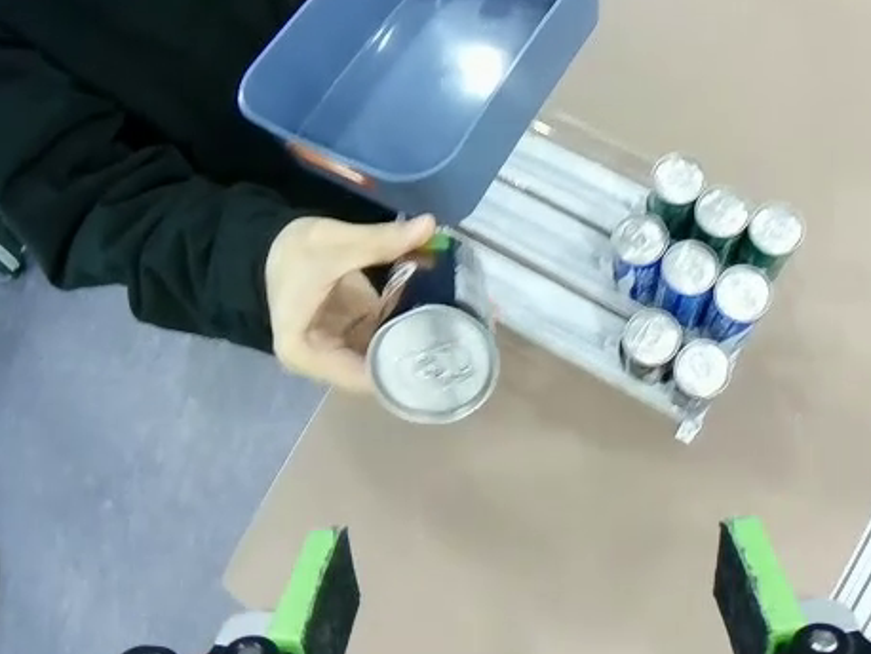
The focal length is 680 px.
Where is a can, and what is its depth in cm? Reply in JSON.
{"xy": [689, 269], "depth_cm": 60.2}
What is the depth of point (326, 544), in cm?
12.5
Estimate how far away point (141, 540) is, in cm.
163.4
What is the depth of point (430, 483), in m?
0.724
